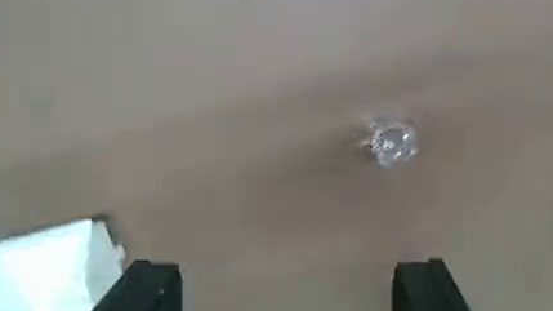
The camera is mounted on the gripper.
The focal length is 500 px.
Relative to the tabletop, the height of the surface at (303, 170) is 0.000m.
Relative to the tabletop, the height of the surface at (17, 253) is 0.048m.
